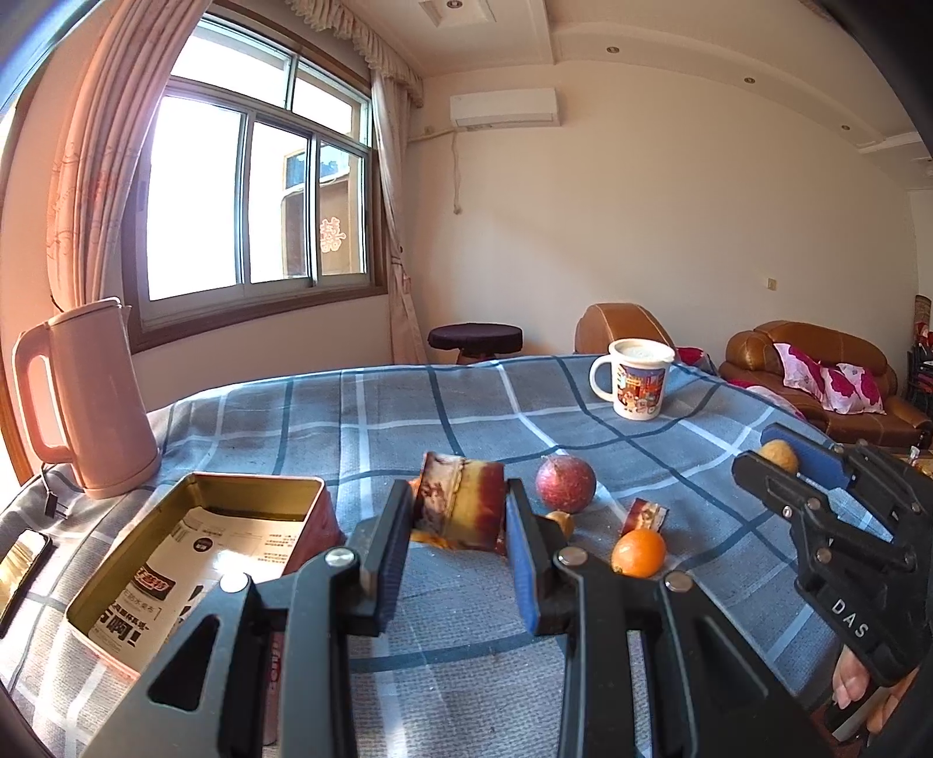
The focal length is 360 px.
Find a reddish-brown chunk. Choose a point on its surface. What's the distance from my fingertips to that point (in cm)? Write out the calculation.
Where the fingertips would meet: at (455, 491), depth ≈ 13.1 cm
Reddish-brown chunk: at (460, 504), depth ≈ 10.7 cm
Forward = object depth - fingertip depth = 10.7 - 13.1 = -2.4 cm
Right of the fingertips ≈ 0.2 cm
Down from the fingertips ≈ -0.2 cm
Distance = sqrt(forward^2 + right^2 + down^2) = sqrt((-2.4)^2 + 0.2^2 + (-0.2)^2) = 2.4 cm
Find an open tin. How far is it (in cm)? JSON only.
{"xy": [193, 560], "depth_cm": 20.7}
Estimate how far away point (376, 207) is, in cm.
215.3
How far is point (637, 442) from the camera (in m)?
0.397
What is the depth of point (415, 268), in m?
2.597
